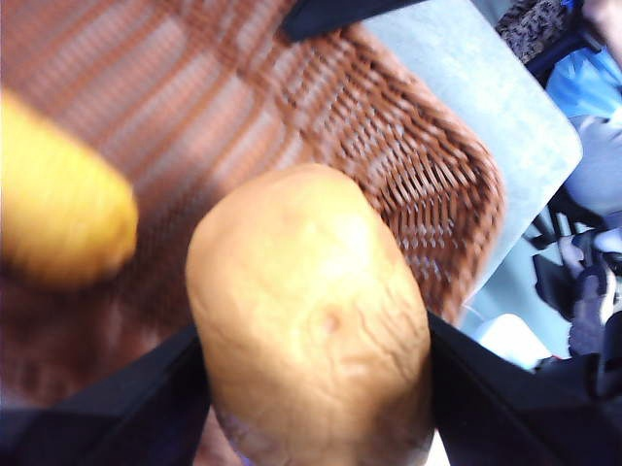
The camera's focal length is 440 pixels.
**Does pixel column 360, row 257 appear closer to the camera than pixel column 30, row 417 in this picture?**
no

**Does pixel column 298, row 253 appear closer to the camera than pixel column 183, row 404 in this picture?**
yes

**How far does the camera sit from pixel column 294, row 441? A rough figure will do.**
11 cm

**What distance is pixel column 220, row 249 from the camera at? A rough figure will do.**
10 cm

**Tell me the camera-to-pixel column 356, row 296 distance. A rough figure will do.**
10 cm

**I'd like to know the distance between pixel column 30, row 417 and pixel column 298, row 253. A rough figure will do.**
6 cm

